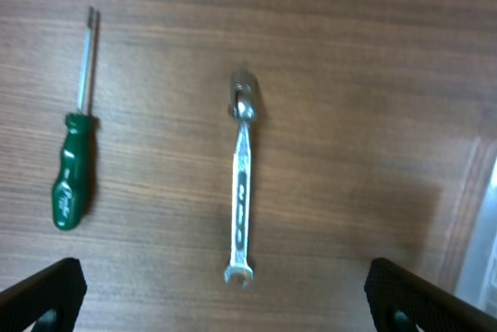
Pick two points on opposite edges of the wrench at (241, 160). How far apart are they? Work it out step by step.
True size: about 14.3 cm
Opposite edges: (238, 278), (244, 69)
Apparent size = sqrt((244 - 238)^2 + (278 - 69)^2) = 209 px
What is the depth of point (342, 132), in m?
0.201
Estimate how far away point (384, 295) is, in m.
0.085
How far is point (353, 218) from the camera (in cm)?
20.9
